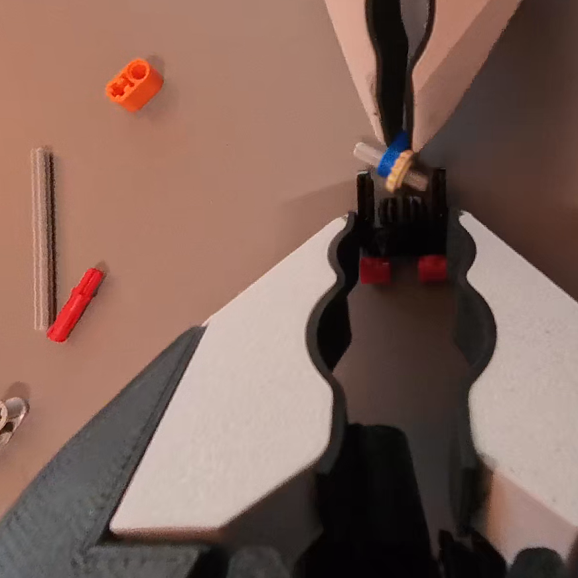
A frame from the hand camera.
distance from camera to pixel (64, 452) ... 8 cm
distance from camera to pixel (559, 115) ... 14 cm
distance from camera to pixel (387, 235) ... 14 cm
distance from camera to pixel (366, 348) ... 15 cm
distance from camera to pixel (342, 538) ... 15 cm
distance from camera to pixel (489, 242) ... 11 cm
